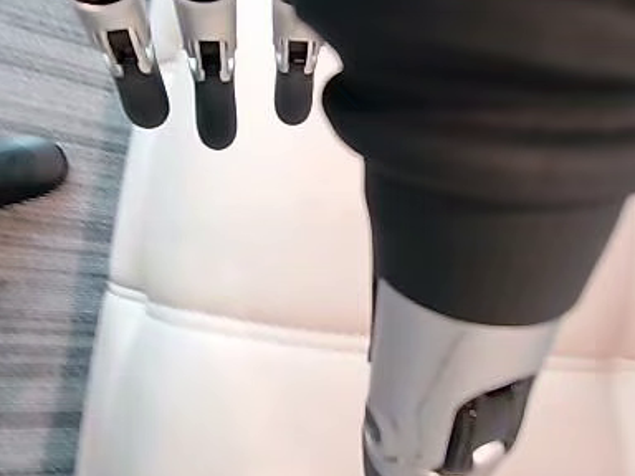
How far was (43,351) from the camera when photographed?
0.543 meters

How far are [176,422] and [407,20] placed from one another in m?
0.265

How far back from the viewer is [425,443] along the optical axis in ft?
0.255

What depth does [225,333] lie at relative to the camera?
26.1 cm

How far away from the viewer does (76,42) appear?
1.894 feet

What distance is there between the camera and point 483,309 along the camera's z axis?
6.6 cm

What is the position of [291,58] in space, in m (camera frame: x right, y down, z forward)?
(-0.008, -0.057, 0.157)

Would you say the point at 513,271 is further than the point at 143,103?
No

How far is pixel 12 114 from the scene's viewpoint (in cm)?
54.1

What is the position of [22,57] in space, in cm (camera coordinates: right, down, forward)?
(-33.6, -20.6, 54.9)

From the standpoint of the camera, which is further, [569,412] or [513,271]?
[569,412]

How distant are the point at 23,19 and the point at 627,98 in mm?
663

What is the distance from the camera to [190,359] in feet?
0.892

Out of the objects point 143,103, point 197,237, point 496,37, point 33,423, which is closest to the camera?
point 496,37

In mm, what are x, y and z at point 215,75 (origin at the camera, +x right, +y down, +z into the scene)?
(-31, -50, 151)

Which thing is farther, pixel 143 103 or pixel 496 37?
pixel 143 103

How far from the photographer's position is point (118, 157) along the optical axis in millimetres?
591

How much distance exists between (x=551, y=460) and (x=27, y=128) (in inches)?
22.91

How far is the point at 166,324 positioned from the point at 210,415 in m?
0.067

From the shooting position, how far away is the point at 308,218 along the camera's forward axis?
0.840 feet

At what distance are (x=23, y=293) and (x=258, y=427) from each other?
1.364 ft

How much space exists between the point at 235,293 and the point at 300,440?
0.259 feet

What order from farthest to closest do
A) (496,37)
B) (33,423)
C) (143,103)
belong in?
(33,423) → (143,103) → (496,37)
